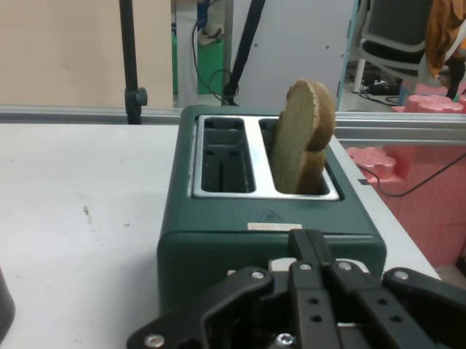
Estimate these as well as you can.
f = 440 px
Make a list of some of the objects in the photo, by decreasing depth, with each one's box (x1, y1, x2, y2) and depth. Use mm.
- green box: [172, 33, 224, 95], 2516 mm
- gray office chair: [358, 0, 466, 87], 1712 mm
- brown jacket: [425, 0, 466, 78], 1429 mm
- pink plastic stool: [347, 147, 400, 182], 1175 mm
- pink plastic stool: [402, 95, 465, 113], 1147 mm
- bread slice: [271, 79, 335, 194], 309 mm
- green toaster: [157, 106, 386, 311], 258 mm

